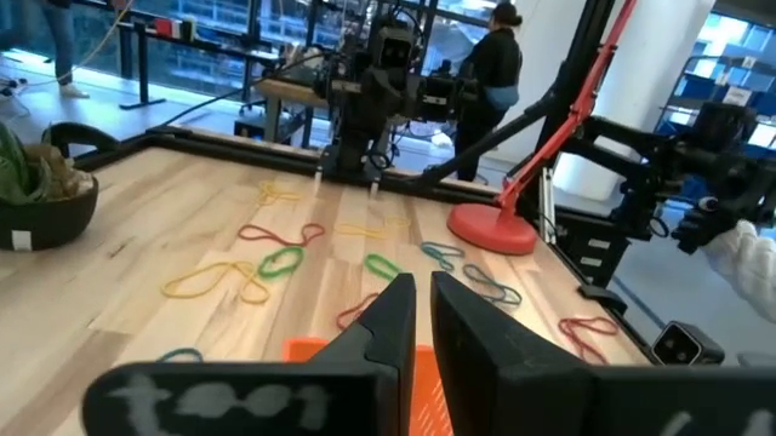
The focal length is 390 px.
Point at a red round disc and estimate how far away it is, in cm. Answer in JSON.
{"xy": [494, 230], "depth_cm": 62.5}
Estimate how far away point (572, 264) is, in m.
0.625
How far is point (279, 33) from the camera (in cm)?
428.6
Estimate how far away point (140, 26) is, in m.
4.180
